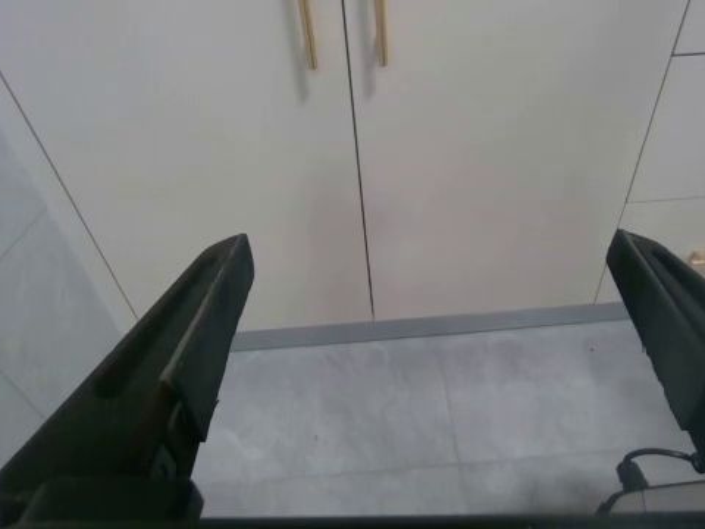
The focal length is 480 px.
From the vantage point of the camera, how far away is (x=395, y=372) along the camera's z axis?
926 millimetres

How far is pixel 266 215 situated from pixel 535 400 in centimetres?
57.7

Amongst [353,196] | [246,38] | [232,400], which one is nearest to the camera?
[246,38]

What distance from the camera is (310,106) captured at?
1.978 ft

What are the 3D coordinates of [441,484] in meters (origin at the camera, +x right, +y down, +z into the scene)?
(0.146, 0.359, 0.759)

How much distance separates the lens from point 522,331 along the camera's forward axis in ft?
3.108

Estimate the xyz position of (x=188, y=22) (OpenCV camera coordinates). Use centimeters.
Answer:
(-17.7, -26.4, 53.9)

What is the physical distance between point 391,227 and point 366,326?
28.8cm

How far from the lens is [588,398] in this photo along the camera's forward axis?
83.3 centimetres

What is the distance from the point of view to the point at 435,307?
85.6 centimetres

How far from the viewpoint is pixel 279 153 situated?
64.7 centimetres

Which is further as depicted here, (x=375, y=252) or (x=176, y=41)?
(x=375, y=252)

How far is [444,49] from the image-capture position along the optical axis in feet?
1.816

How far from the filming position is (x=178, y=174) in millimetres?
666

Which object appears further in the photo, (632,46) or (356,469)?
(356,469)

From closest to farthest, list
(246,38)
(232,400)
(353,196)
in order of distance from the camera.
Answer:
1. (246,38)
2. (353,196)
3. (232,400)

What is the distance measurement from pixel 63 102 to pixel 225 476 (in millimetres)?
601

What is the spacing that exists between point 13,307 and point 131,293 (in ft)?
0.669

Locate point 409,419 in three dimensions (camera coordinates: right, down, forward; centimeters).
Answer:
(10.4, 28.0, 85.1)

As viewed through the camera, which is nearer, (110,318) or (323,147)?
(323,147)

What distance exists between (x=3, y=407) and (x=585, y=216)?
820mm

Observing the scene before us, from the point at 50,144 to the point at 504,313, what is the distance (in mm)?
793

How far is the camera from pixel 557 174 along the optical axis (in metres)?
0.672
